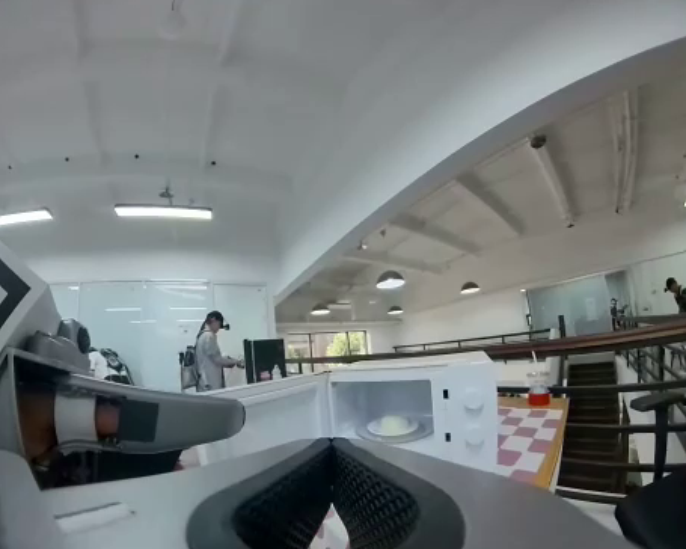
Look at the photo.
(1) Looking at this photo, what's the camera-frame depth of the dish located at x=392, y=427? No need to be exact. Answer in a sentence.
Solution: It's about 0.6 m away.
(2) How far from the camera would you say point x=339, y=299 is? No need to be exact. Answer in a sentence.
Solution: It's roughly 5.6 m from the lens.
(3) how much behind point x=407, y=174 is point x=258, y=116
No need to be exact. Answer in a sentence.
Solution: The gap is 0.8 m.
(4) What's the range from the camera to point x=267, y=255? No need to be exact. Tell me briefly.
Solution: Close to 4.1 m.
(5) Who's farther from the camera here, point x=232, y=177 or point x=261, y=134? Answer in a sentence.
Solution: Point x=232, y=177 is the farther one.
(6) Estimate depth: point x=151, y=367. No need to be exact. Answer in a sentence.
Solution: I'd estimate 2.7 m.
